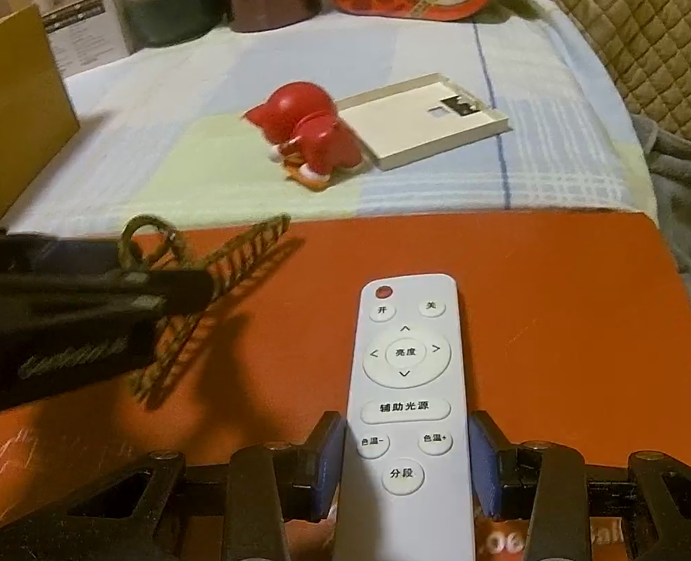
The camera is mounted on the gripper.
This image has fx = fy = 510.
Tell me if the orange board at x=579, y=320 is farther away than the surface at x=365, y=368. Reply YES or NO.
YES
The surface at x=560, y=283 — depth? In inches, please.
It's roughly 8.2 inches from the lens.
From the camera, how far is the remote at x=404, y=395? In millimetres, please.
The depth is 147 millimetres.
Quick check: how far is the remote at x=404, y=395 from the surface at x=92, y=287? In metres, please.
Straight line: 0.103 metres.
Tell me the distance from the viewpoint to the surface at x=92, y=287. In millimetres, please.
Roughly 150 millimetres from the viewpoint.
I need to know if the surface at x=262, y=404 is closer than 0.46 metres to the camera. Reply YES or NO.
YES
